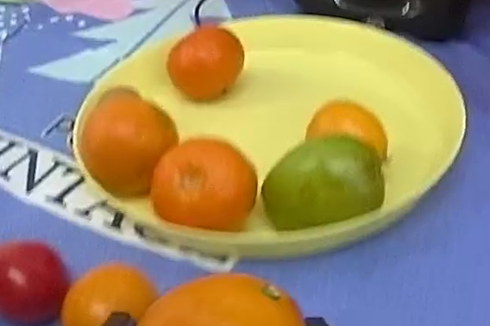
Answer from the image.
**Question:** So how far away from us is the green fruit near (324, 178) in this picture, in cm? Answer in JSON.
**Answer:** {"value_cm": 23.2}

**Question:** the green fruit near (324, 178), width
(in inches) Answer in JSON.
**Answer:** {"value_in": 1.3}

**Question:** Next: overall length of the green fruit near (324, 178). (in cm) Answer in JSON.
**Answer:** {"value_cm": 4.6}

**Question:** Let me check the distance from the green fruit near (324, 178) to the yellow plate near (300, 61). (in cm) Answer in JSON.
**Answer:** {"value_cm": 14.4}

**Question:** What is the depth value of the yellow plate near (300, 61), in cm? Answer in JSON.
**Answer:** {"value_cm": 36.0}

